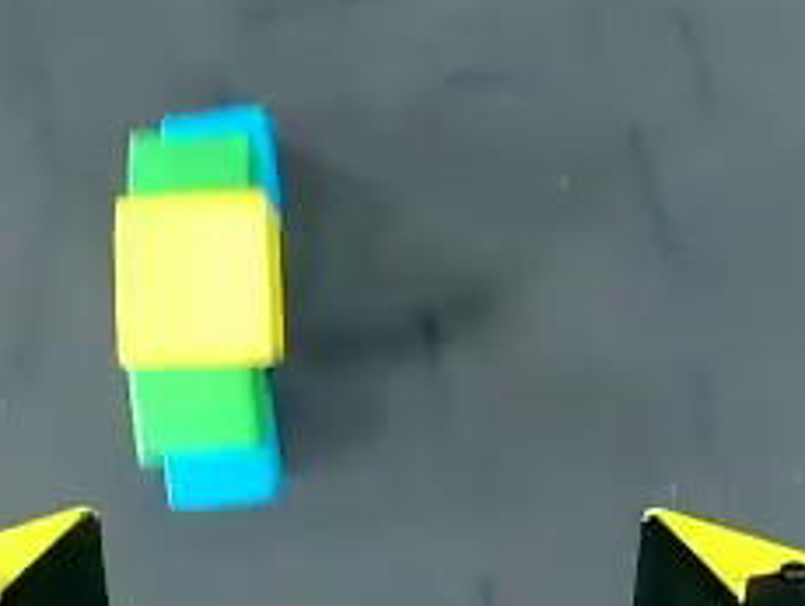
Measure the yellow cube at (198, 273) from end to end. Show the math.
Physical size ≈ 3.2 cm
Edge pixels: (196, 195), (201, 367)
Size in pixels = √((201 − 196)² + (367 − 195)²) = 172 px
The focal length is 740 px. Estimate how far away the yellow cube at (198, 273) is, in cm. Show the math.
Distance = focal length × physical size / size in pixels = 740 × 3.2 / 172 = 13.8 cm
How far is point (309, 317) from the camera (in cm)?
22.3
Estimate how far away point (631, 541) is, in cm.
22.0
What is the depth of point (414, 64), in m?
0.233
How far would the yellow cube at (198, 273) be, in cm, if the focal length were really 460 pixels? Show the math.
Distance = focal length × physical size / size in pixels = 460 × 3.2 / 172 = 8.6 cm
